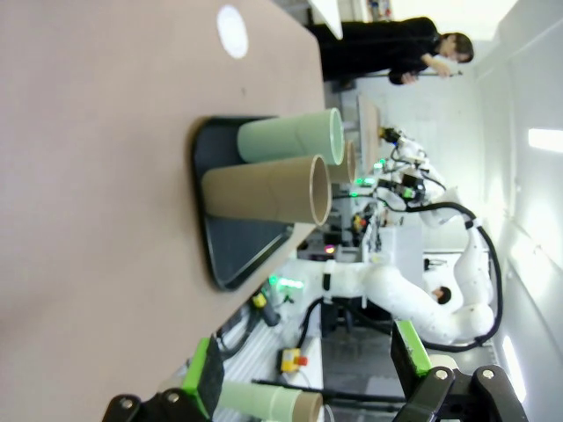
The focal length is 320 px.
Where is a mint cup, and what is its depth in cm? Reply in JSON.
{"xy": [280, 138], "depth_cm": 47.5}
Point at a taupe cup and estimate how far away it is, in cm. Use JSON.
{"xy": [286, 191], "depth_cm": 36.5}
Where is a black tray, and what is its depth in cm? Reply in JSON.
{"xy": [239, 245], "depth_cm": 52.1}
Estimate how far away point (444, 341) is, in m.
0.846
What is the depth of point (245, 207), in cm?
39.6
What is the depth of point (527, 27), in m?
2.459
